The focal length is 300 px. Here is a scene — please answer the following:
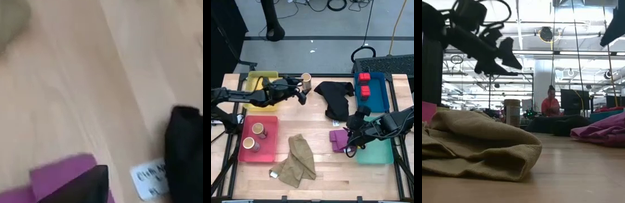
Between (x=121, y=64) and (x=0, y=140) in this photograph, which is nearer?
(x=0, y=140)

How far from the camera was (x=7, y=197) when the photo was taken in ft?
0.851

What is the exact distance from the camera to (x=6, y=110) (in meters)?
0.311

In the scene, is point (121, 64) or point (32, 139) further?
point (121, 64)

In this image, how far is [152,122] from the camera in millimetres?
327

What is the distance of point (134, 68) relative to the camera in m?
0.356

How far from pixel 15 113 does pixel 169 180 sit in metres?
0.163

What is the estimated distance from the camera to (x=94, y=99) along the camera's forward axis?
33.0 centimetres

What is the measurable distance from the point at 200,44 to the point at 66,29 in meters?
0.172

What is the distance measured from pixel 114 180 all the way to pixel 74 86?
0.109m

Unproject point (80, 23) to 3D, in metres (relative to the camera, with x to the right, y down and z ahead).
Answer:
(-0.023, -0.091, 0.372)

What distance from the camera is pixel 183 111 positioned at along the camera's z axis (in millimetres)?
310

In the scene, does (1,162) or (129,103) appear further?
(129,103)

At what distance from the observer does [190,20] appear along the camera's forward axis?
1.322ft

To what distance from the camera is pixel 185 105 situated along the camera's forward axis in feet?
1.045

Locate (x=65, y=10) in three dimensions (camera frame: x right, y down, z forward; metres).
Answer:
(-0.040, -0.107, 0.377)

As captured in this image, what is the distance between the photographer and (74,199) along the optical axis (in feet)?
0.249

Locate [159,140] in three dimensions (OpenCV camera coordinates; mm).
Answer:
(64, 42, 319)

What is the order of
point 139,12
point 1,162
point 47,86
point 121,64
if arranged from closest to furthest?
point 1,162, point 47,86, point 121,64, point 139,12

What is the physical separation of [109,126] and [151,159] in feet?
0.186

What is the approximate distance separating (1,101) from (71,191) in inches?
9.87

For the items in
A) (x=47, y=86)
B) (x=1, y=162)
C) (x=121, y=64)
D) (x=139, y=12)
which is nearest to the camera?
(x=1, y=162)

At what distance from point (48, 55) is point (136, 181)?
6.56 inches
